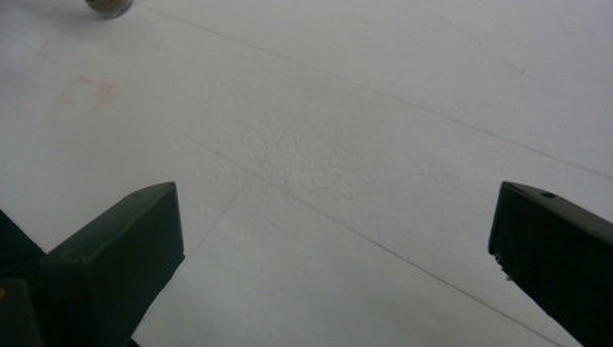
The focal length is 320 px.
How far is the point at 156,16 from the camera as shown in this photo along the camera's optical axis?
0.29m

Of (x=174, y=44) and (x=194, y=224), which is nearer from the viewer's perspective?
(x=194, y=224)

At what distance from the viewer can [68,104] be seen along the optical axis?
25.1 centimetres

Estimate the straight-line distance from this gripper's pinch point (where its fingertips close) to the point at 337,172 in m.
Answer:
0.08

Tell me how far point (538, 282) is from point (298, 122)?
0.532 ft

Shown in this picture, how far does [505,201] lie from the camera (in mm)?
84

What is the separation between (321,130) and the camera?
0.676ft

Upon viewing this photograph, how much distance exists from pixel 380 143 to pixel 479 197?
63mm

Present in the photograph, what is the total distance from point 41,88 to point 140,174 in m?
0.15

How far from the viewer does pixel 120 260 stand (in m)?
0.07

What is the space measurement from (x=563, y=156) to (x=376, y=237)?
0.380 ft

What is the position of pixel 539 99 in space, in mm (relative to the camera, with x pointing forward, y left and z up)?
(195, -146, 46)

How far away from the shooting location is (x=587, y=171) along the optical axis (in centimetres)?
17.0

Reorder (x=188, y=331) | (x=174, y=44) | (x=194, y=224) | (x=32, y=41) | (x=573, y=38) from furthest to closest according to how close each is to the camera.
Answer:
(x=32, y=41), (x=174, y=44), (x=573, y=38), (x=194, y=224), (x=188, y=331)

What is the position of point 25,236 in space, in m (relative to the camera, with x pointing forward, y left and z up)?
(0.199, 0.179, -0.040)

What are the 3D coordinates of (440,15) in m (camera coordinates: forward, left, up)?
(0.240, -0.103, 0.121)

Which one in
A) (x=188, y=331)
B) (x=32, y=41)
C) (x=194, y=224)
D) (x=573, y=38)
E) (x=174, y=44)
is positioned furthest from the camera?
(x=32, y=41)

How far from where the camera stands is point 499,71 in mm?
209

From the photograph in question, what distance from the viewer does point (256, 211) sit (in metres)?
0.19

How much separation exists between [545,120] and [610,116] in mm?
34

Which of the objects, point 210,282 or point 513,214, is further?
point 210,282

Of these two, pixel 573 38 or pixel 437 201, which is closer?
pixel 437 201

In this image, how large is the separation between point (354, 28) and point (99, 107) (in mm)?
210

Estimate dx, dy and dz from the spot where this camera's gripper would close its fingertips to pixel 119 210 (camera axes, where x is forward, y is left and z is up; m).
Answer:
(-0.037, 0.054, -0.002)

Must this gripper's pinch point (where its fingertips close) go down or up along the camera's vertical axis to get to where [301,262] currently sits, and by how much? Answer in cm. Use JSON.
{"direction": "down", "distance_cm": 4.2}

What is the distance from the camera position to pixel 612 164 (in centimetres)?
17.0

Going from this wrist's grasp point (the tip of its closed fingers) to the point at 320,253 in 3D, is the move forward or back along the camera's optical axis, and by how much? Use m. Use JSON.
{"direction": "forward", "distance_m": 0.058}
